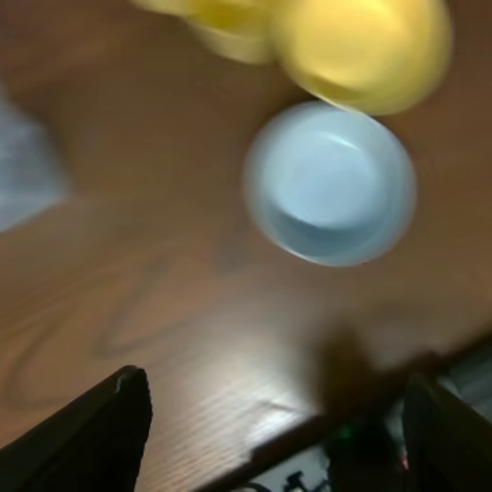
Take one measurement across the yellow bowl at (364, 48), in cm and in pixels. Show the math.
Physical span ≈ 14.2 cm
Edge pixels: (280, 57), (448, 57)
Apparent span = 448 - 280 = 168 px
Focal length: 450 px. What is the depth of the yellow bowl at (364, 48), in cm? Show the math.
Distance = focal length × physical span / apparent span = 450 × 14.2 / 168 = 38.0 cm
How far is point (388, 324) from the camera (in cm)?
38.5
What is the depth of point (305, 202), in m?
0.38
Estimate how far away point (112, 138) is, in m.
0.38
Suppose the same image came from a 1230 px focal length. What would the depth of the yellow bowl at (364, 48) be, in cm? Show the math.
Distance = focal length × physical span / apparent span = 1230 × 14.2 / 168 = 104.0 cm
